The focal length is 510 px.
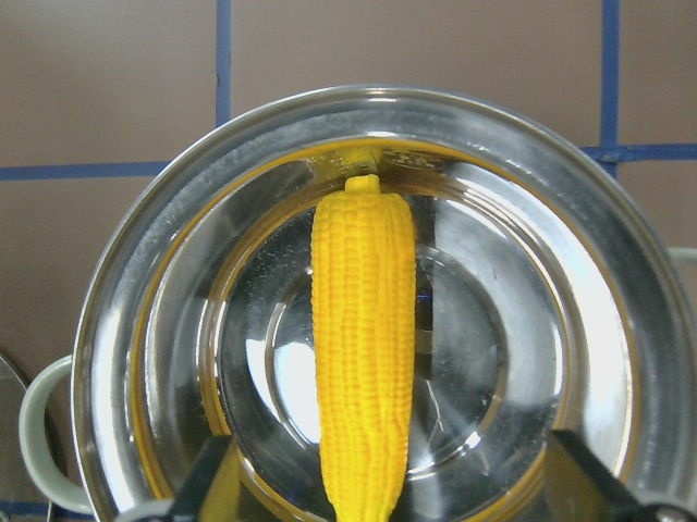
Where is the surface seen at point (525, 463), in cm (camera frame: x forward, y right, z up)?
(24.2, 8.4, -9.7)

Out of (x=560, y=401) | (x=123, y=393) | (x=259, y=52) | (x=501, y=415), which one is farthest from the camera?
(x=259, y=52)

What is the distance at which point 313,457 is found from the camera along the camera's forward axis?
28.0 cm

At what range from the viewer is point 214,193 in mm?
205

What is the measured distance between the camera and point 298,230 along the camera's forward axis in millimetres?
269

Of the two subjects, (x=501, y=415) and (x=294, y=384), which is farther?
(x=294, y=384)

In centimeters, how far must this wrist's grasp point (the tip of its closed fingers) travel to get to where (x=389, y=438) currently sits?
7.5

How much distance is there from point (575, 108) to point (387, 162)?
152mm

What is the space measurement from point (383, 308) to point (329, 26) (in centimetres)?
19.7

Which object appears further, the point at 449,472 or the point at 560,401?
the point at 449,472

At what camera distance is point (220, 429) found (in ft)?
0.85

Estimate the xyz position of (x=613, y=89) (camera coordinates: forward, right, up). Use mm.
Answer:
(298, 156, 103)

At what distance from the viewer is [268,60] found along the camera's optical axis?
32.7 centimetres

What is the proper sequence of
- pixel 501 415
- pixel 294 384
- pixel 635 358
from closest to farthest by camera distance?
1. pixel 635 358
2. pixel 501 415
3. pixel 294 384

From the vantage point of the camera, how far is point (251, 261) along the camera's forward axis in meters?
0.27

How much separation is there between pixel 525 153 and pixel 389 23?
0.18 meters

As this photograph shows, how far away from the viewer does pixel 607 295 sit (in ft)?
0.64

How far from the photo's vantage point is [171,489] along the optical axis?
21.4cm

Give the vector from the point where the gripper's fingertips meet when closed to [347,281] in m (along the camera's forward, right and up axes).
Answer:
(0.066, -0.013, 0.050)

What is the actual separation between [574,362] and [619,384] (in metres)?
0.03

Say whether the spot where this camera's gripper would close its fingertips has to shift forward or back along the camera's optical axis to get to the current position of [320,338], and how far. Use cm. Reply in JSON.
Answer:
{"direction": "forward", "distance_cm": 7.4}

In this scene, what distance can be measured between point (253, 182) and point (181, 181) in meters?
0.03

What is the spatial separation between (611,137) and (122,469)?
307mm

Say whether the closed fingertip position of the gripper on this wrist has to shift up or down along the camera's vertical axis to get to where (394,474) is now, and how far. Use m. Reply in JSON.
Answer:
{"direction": "down", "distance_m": 0.042}

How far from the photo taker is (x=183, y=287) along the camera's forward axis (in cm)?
23.1

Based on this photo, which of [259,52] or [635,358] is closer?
[635,358]

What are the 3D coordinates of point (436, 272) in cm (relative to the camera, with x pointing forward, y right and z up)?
(28.3, 4.8, -0.5)
